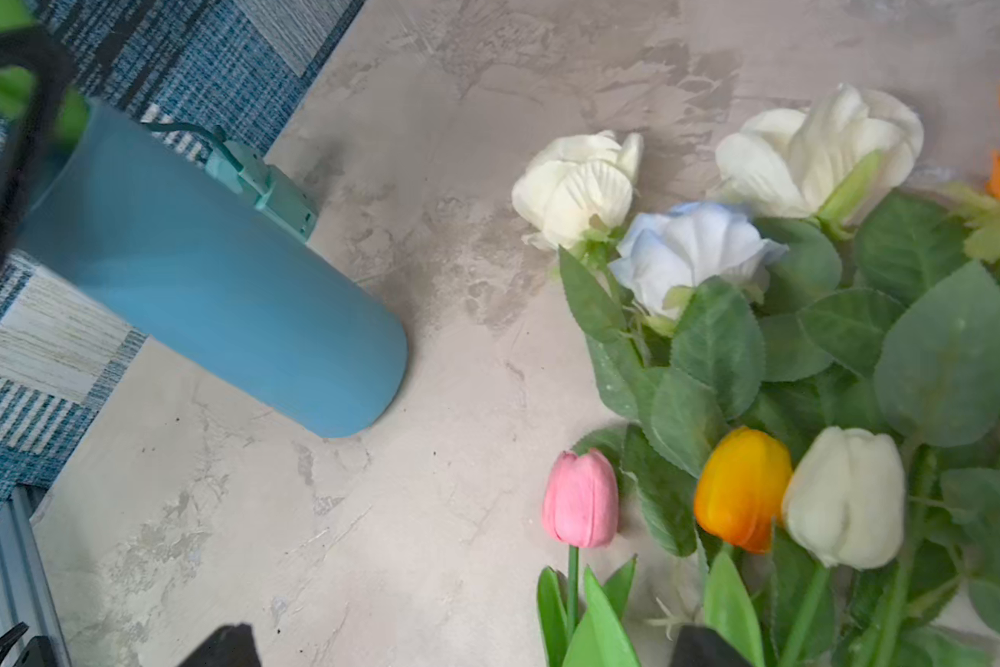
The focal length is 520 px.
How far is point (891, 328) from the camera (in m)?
0.21
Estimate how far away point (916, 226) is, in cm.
22.8
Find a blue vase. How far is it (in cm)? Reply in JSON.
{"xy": [130, 225], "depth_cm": 22.6}
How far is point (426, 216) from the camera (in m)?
0.43
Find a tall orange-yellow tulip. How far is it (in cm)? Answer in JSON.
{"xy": [749, 468], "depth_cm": 20.8}
